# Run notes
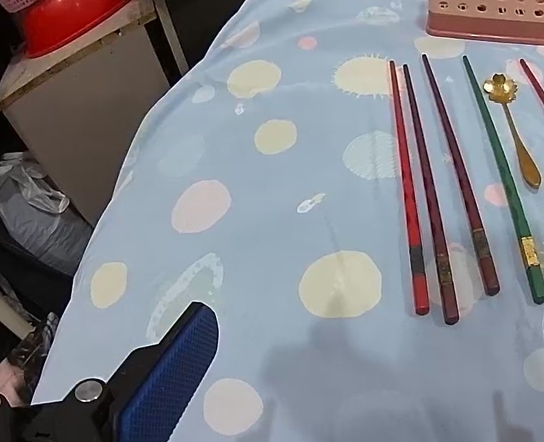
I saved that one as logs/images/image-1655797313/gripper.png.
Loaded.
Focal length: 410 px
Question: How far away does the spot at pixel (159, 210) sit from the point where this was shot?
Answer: 29.7 cm

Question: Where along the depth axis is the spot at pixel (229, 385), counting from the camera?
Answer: 20.1 cm

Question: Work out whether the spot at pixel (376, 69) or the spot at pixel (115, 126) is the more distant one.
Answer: the spot at pixel (115, 126)

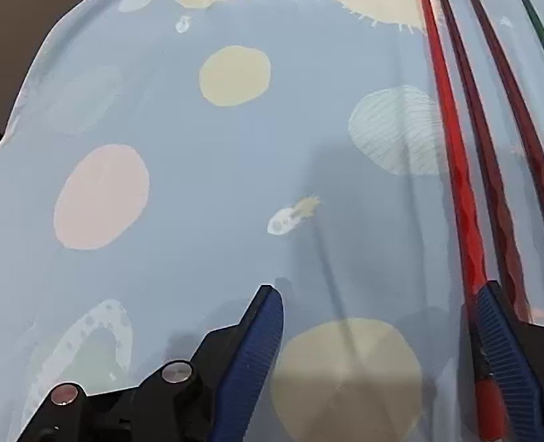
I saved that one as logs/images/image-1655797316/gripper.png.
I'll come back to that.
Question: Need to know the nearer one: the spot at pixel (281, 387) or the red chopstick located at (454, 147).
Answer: the spot at pixel (281, 387)

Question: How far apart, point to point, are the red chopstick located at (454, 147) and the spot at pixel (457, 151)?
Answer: 0.2 cm

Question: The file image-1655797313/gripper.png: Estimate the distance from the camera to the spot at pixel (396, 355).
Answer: 19.0 cm

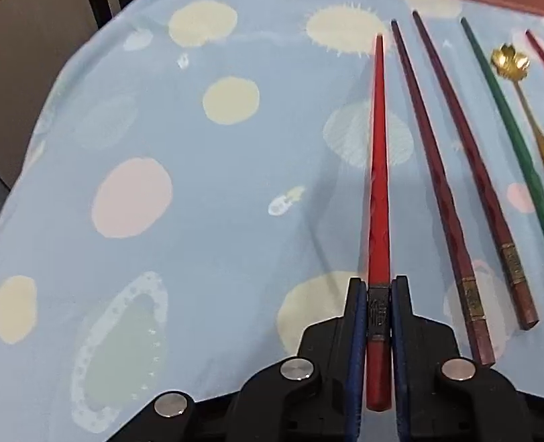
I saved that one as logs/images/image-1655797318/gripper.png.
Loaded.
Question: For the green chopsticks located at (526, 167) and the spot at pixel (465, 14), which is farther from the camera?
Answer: the spot at pixel (465, 14)

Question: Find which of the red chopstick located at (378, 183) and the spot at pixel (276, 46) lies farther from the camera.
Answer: the spot at pixel (276, 46)

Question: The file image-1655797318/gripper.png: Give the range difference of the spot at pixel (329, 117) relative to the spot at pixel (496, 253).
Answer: 5.2 cm

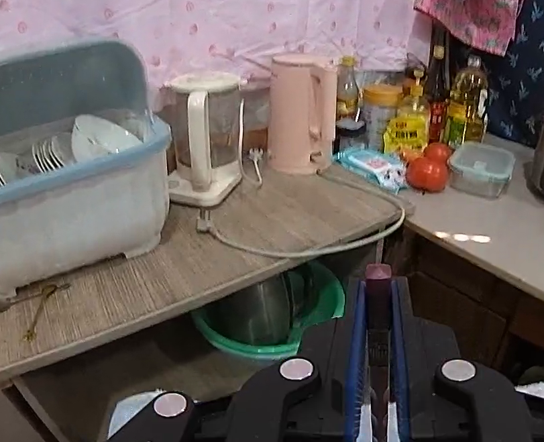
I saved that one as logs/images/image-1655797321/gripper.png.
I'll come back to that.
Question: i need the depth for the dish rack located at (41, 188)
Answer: 47.5 cm

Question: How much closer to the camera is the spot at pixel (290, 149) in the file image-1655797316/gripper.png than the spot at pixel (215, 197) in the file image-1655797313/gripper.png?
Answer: 13.1 cm

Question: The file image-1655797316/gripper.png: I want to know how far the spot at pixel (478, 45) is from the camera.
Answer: 17.7 cm

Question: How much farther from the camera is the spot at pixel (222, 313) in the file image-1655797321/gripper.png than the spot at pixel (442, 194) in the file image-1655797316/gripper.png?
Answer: 73.8 cm

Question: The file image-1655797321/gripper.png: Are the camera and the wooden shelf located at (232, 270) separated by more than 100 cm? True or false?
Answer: false

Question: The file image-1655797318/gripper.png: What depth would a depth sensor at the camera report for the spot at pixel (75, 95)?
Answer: 25.7 cm

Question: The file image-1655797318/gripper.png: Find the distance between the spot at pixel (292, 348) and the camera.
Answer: 15.7 cm

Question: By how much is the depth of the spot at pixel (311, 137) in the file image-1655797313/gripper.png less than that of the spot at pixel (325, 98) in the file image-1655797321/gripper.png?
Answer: 49.3 cm

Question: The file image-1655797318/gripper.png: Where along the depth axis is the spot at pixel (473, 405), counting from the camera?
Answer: 6.0 cm

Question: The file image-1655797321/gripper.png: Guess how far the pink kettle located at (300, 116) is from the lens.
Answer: 82.8 cm

